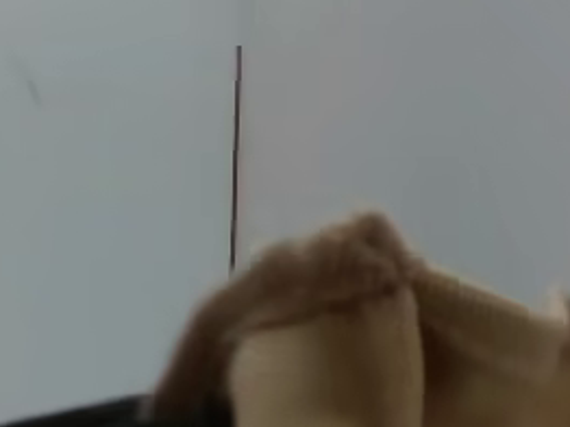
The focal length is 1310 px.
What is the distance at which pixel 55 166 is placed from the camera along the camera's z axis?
0.83 metres

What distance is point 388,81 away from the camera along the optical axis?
2.585 feet

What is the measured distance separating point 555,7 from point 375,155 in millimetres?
141

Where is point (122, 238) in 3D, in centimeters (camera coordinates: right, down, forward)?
(-10.6, 1.6, 85.2)

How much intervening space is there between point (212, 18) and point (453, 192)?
24.1 centimetres

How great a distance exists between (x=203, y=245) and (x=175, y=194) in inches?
1.57

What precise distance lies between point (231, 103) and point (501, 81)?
0.775ft

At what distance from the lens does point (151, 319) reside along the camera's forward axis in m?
0.86

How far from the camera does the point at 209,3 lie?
89.4 centimetres

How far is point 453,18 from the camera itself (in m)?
0.76

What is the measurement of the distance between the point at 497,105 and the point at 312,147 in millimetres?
143

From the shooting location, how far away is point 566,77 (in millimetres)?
696

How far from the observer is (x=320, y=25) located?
2.739 ft

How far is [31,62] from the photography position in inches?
32.26

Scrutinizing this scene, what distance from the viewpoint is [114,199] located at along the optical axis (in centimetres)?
84.9

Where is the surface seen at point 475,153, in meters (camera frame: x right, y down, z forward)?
(0.104, -0.033, 0.734)

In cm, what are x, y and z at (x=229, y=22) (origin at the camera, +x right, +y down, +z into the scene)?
(-3.8, -13.1, 90.4)

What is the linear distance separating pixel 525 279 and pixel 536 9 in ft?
0.47
